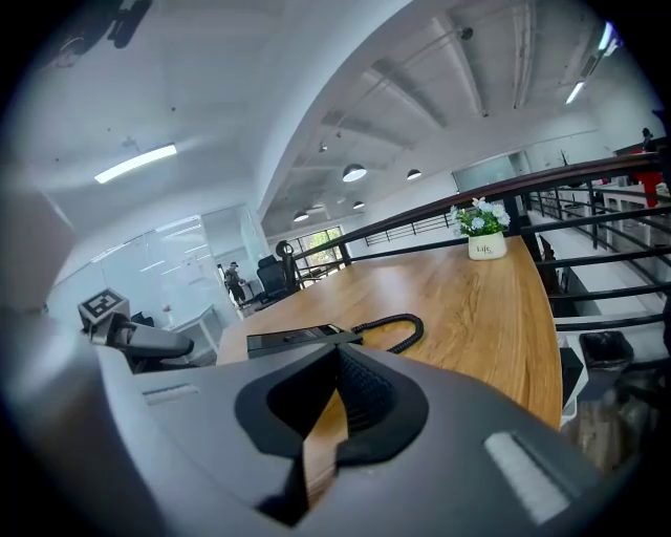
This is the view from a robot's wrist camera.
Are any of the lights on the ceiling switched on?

Yes, some are lit.

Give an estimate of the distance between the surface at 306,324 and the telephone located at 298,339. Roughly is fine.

24cm.

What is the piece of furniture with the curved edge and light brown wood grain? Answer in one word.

Table

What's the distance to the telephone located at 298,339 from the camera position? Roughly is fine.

24cm.

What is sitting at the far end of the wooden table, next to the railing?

It is a small white pot of flowers with green leaves.

